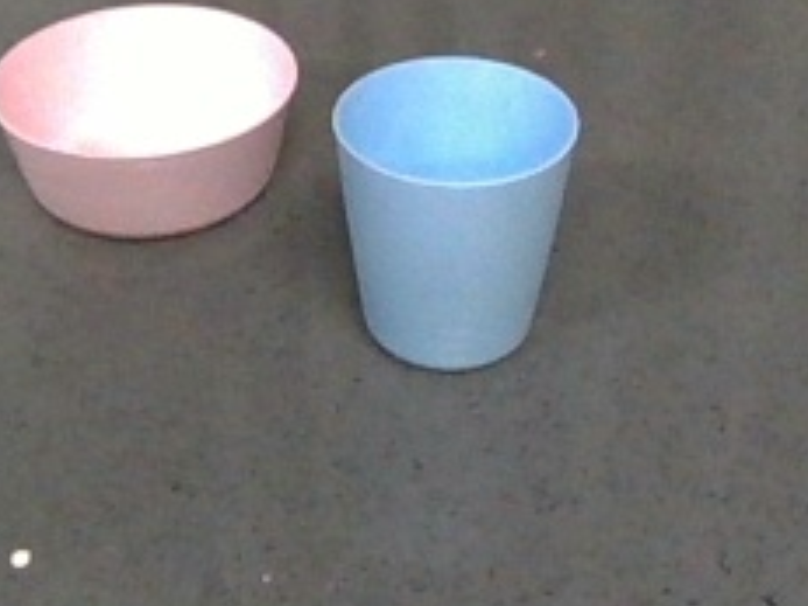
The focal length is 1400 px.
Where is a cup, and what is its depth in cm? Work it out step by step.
Location: (456, 145)
Opposite edges: (446, 58), (491, 363)
Apparent size = √((491 - 446)² + (363 - 58)²) = 308 px
Actual size ≈ 10.2 cm
Depth = focal length × actual size / apparent size = 1400 × 10.2 / 308 = 46.4 cm
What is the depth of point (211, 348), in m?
0.47
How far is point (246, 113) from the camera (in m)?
0.56
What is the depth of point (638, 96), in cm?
60.7
